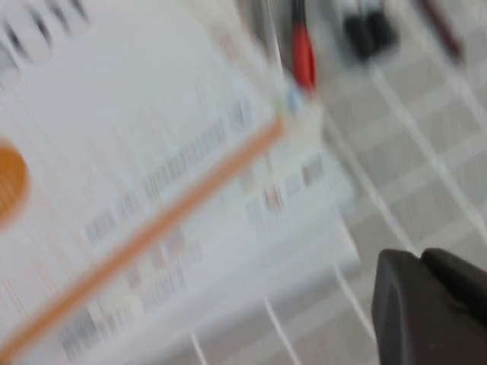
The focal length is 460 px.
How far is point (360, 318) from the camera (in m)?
0.276
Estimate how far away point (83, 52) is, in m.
0.290
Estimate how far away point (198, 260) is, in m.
0.272
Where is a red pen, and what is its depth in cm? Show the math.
Pixel: (303, 53)
Endpoints: (292, 45), (311, 44)
Span in pixels = √((311 - 292)² + (45 - 44)²) = 19 px
Real span ≈ 1.4 cm
Depth = focal length · real span / span in pixels = 460 · 1.4 / 19 = 33.9 cm
